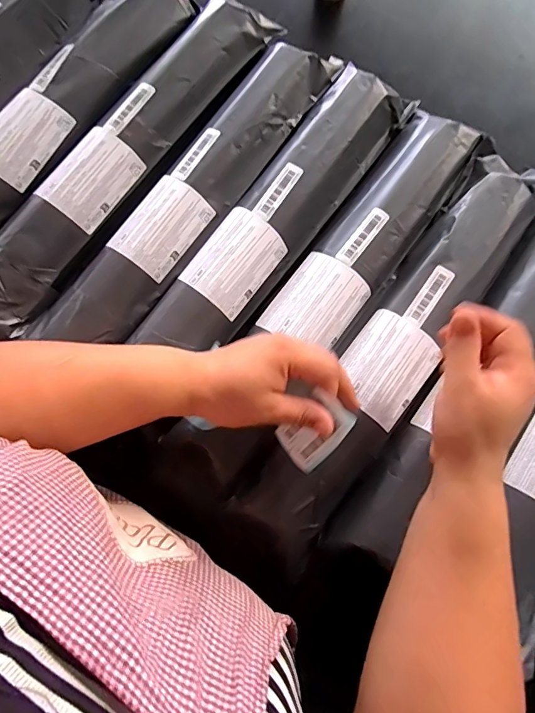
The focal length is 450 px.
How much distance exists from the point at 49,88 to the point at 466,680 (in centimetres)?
65.0

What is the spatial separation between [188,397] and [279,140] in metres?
0.33

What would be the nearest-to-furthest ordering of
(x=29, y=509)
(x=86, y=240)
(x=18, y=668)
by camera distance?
(x=18, y=668) → (x=29, y=509) → (x=86, y=240)

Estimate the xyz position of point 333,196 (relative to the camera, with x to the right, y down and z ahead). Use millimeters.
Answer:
(72, -177, 491)

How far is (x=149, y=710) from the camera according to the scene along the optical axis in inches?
7.98

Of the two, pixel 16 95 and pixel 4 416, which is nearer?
pixel 4 416

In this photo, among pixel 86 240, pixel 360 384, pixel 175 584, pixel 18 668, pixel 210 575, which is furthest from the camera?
pixel 86 240

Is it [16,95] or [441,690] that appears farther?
[16,95]

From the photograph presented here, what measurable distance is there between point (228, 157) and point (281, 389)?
0.28 meters

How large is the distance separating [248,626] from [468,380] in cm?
22.3

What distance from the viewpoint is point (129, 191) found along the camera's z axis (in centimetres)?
49.0

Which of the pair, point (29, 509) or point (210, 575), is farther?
point (210, 575)

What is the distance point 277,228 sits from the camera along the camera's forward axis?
0.46m

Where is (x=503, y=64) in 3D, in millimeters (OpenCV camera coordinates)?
(303, -375, 573)

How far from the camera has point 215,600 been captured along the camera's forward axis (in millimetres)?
294

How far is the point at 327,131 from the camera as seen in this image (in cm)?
47.5

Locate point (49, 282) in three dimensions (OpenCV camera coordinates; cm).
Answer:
(-23.0, -7.8, 47.2)

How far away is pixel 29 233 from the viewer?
0.45 meters

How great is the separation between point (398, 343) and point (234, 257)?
18.4cm

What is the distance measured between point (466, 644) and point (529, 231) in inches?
16.20

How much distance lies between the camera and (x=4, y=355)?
0.33 metres

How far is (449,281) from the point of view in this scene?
0.45 m

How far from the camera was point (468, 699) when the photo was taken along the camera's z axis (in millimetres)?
287
